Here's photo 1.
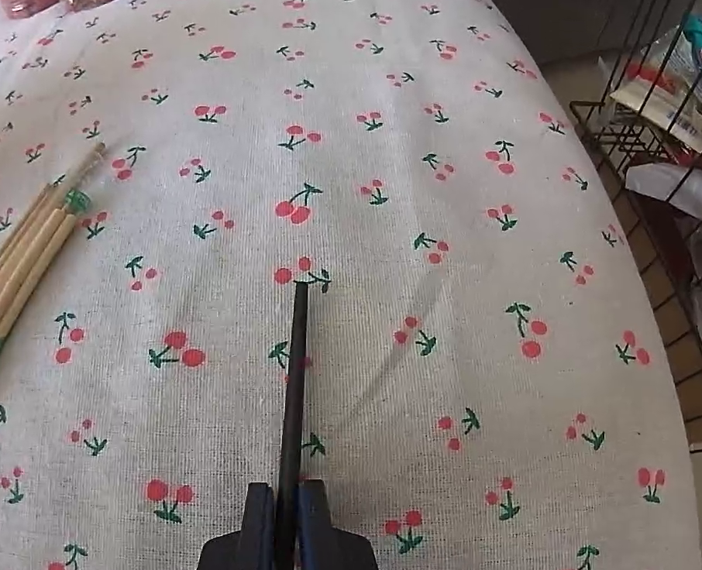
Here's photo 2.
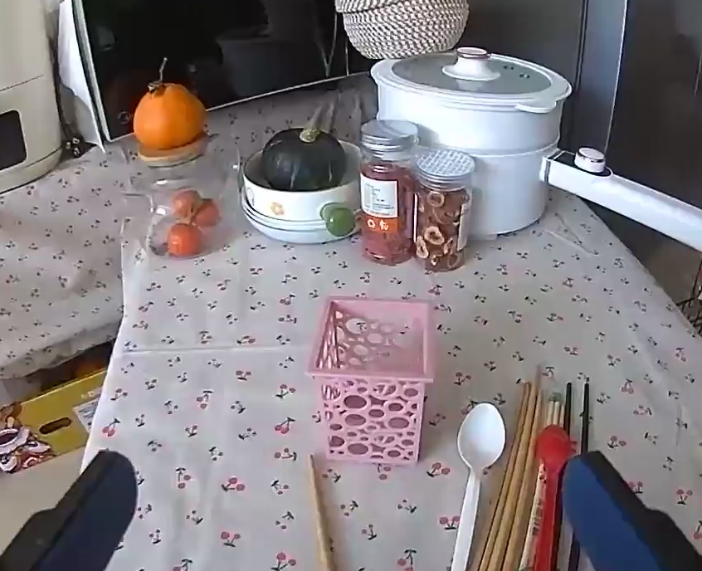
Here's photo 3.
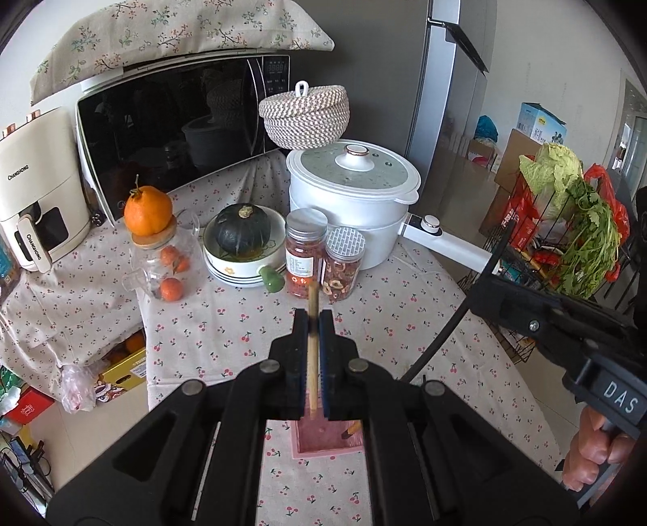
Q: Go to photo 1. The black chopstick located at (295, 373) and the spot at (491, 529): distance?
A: That's roughly 7.1 centimetres.
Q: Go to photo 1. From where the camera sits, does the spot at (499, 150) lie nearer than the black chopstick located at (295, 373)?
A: No.
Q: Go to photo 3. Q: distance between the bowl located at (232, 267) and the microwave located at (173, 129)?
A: Close to 27.7 centimetres.
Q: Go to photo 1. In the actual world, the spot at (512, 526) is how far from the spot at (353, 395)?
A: Looks like 6.0 centimetres.
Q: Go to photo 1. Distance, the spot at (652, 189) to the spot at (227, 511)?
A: My estimate is 34.3 centimetres.
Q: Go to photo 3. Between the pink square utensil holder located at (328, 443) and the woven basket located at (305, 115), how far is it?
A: Roughly 45.7 centimetres.
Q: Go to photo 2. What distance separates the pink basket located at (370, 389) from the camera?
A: 30.9 centimetres, roughly.
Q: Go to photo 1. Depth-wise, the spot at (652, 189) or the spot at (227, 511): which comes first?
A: The spot at (227, 511) sits closer.
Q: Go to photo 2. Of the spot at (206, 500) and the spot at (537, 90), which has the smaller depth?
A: The spot at (206, 500) is closer to the camera.
